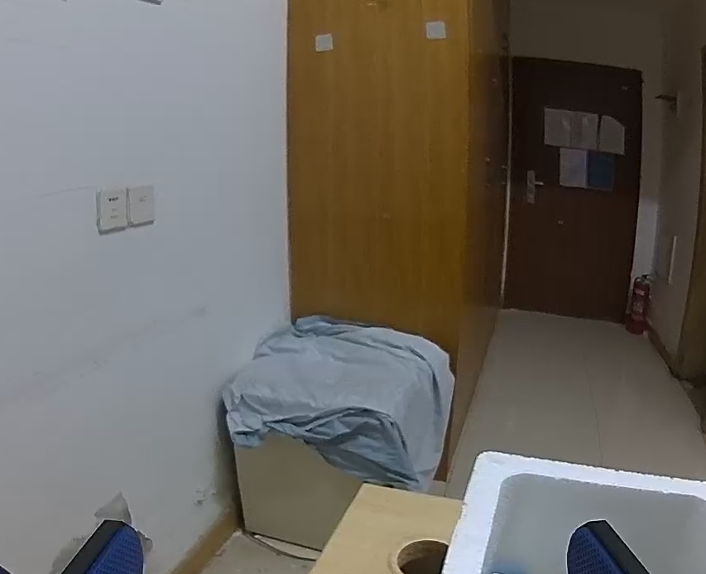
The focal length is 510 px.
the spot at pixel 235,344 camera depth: 1.45 metres.
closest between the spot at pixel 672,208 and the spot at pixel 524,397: The spot at pixel 524,397.
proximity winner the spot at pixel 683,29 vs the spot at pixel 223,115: The spot at pixel 223,115.
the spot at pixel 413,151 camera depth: 1.53 metres.
